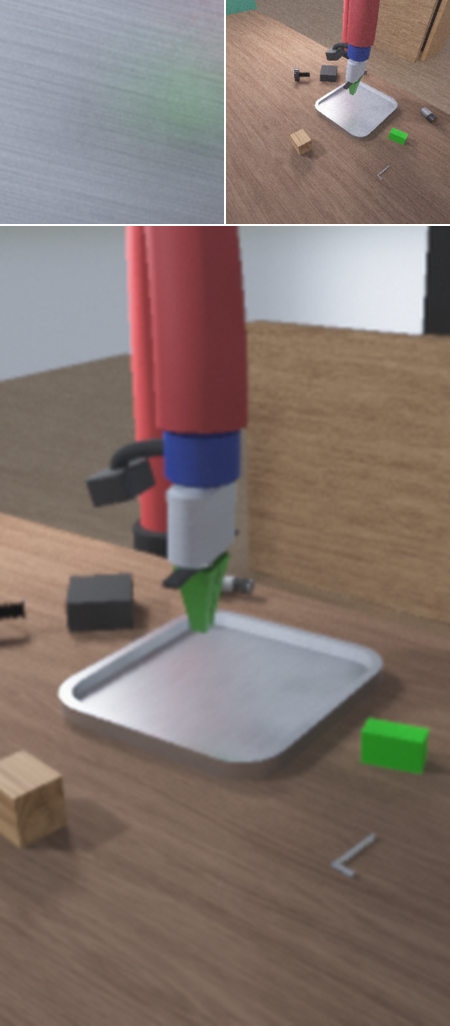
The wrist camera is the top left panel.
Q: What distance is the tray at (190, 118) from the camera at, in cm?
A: 16.2 cm
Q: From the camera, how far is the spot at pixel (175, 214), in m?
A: 0.168 m
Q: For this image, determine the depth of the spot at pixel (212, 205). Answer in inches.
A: 6.6 in
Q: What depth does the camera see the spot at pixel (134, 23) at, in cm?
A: 15.9 cm
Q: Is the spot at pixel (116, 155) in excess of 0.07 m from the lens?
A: Yes
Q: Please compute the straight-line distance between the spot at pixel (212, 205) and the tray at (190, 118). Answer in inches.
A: 0.9 in
